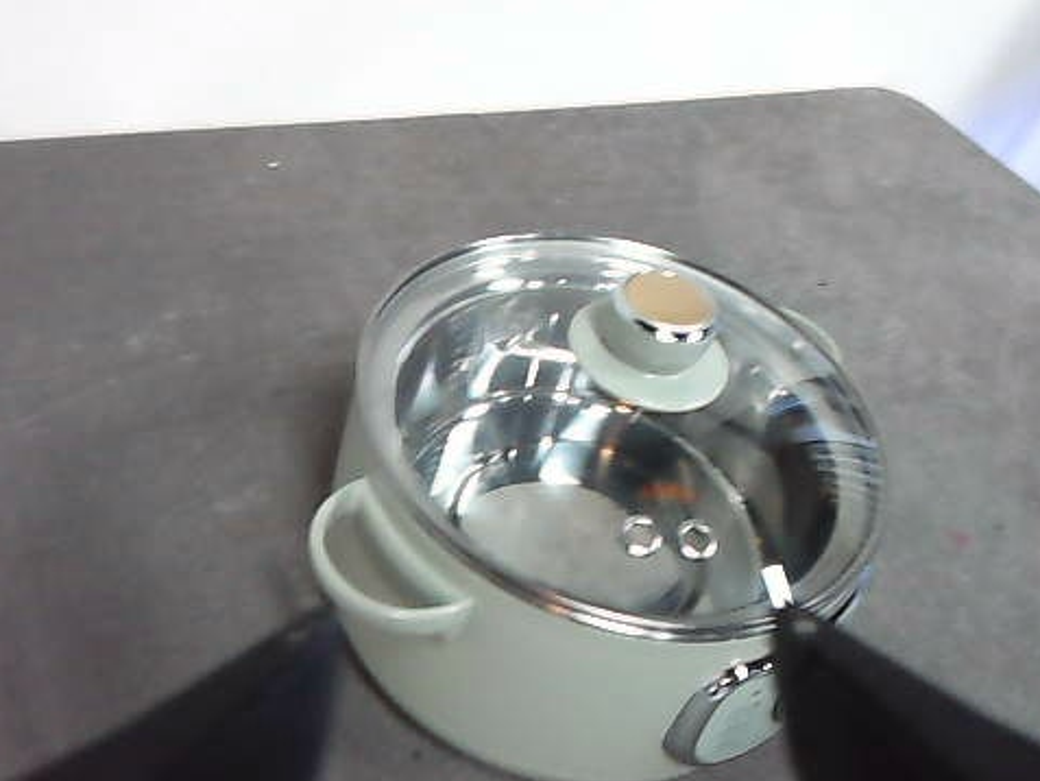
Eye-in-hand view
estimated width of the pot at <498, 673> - 8.8 inches
